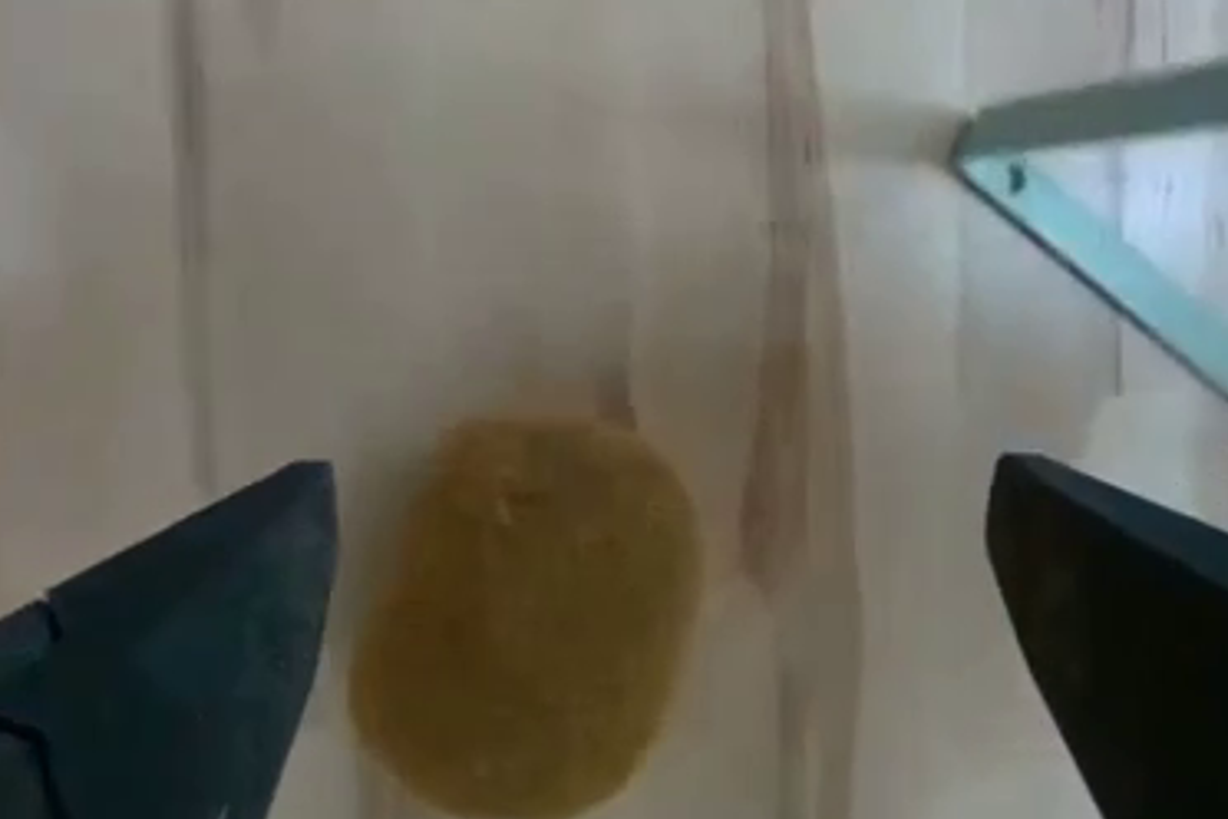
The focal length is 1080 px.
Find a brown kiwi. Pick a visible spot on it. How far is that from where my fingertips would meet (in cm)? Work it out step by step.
Where the fingertips would meet: at (694, 516), depth ≈ 10.9 cm
Brown kiwi: at (523, 622), depth ≈ 17.8 cm
Ahead = object depth − fingertip depth = 17.8 − 10.9 = 6.9 cm
Right of the fingertips ≈ -2.2 cm
Down from the fingertips ≈ 2.9 cm
Distance = √(ahead² + right² + down²) = √(6.9² + (-2.2)² + 2.9²) = 7.8 cm
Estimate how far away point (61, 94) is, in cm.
17.8
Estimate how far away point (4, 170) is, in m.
0.176
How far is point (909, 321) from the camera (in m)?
0.255
